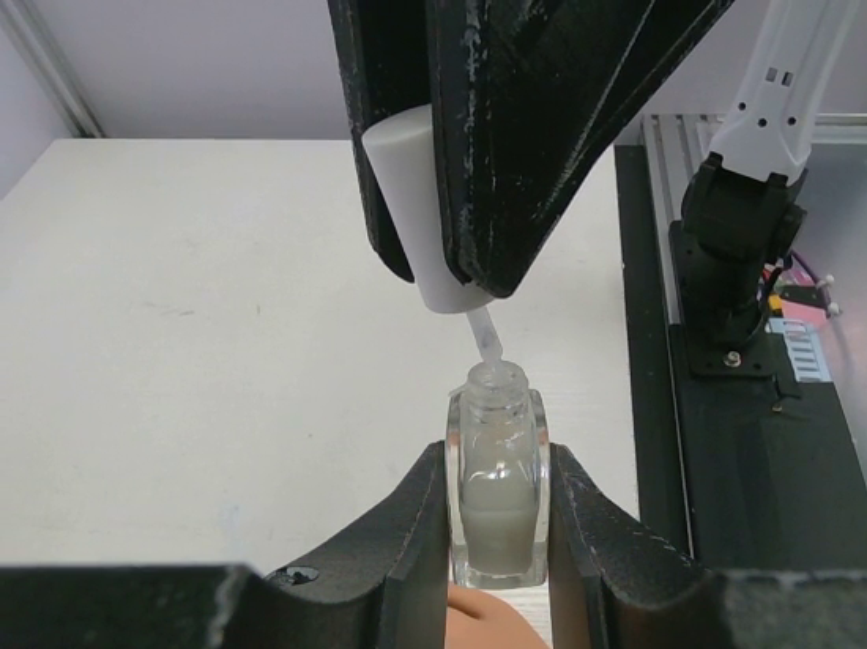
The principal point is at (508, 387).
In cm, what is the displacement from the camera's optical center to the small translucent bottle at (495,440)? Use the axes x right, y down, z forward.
-0.2, 1.0, 12.0
